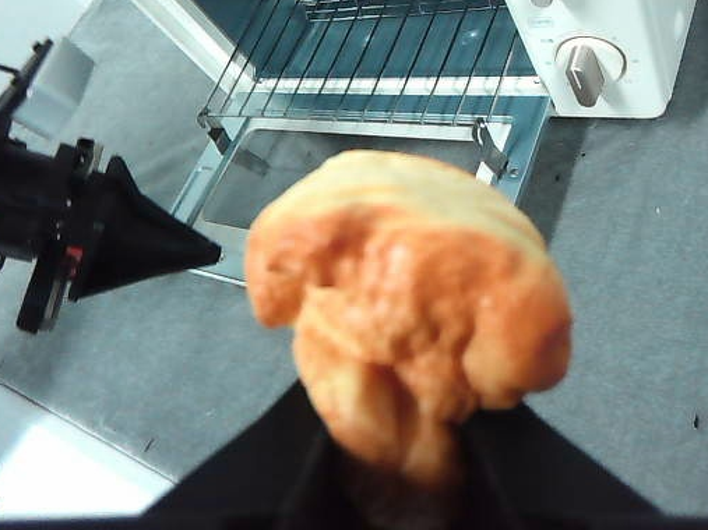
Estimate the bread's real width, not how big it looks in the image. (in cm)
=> 4.3
